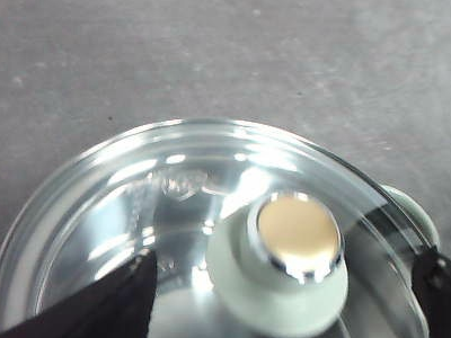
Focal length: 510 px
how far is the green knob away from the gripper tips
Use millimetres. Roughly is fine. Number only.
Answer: 82
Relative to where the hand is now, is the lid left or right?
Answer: left
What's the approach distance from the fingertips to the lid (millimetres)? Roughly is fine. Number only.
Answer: 155
